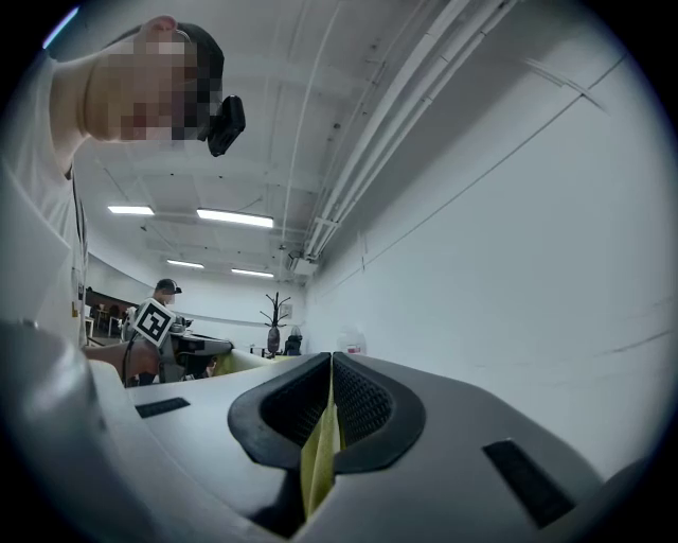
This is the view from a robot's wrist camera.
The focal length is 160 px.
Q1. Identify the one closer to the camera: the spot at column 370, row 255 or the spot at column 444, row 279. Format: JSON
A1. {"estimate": "spot at column 444, row 279"}

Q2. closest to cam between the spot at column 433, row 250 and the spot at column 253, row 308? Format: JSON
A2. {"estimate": "spot at column 433, row 250"}

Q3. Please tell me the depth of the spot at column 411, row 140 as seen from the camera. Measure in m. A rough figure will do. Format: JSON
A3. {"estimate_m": 1.4}

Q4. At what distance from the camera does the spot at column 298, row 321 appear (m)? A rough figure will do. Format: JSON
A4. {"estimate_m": 5.5}

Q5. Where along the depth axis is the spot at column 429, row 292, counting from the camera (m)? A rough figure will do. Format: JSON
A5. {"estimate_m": 1.1}

